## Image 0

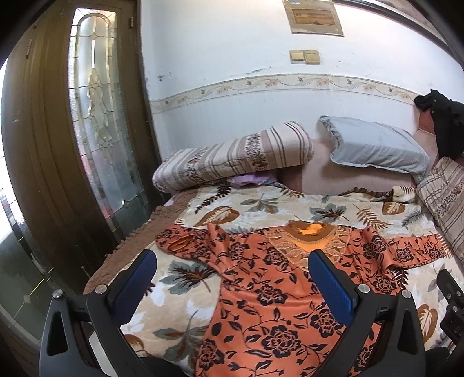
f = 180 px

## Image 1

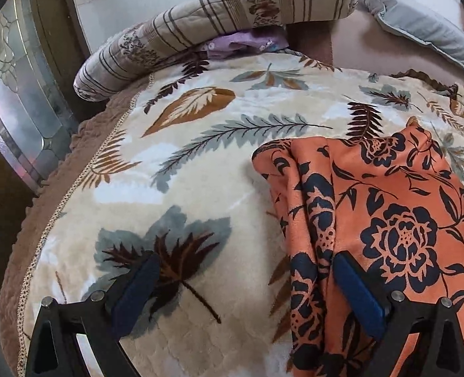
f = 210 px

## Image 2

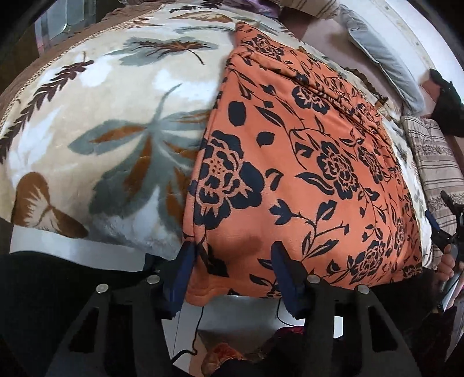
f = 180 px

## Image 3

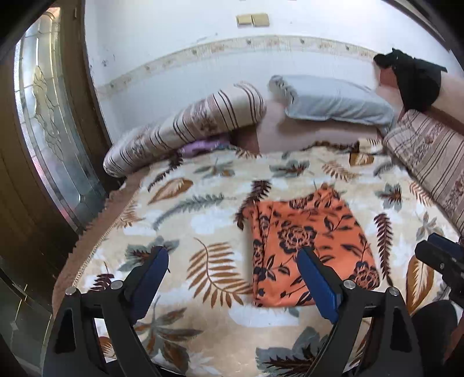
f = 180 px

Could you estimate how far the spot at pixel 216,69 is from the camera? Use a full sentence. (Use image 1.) The depth of the spot at pixel 216,69 is 0.427 metres.
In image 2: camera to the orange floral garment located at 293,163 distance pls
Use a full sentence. The image puts the orange floral garment located at 293,163 at a depth of 0.146 metres.
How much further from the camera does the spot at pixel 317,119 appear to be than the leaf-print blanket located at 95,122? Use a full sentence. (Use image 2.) The camera's distance to the spot at pixel 317,119 is greater than its distance to the leaf-print blanket located at 95,122 by 0.087 metres.
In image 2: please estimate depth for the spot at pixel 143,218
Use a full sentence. The camera is separated from the spot at pixel 143,218 by 0.116 metres.
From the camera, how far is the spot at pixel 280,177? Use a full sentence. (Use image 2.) From the lens, the spot at pixel 280,177 is about 0.137 metres away.
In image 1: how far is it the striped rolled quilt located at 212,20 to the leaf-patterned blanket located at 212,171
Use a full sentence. Measured point to point, the striped rolled quilt located at 212,20 and the leaf-patterned blanket located at 212,171 are 0.334 metres apart.
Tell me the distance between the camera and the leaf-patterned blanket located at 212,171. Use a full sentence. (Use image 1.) Seen from the camera, the leaf-patterned blanket located at 212,171 lies at a depth of 0.232 metres.
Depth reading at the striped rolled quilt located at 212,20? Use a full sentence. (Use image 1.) Looking through the camera, the striped rolled quilt located at 212,20 is about 0.314 metres away.
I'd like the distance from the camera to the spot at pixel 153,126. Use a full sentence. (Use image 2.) The spot at pixel 153,126 is at a depth of 0.122 metres.
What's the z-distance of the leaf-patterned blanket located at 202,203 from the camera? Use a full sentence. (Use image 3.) From where the picture was taken, the leaf-patterned blanket located at 202,203 is about 0.513 metres away.
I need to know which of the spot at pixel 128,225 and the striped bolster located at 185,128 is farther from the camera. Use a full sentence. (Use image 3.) Of the spot at pixel 128,225 and the striped bolster located at 185,128, the more remote from the camera is the striped bolster located at 185,128.
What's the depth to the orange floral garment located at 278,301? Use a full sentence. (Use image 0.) In camera coordinates, the orange floral garment located at 278,301 has a depth of 0.327 metres.
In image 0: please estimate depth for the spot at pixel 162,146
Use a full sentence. The spot at pixel 162,146 is at a depth of 1.191 metres.
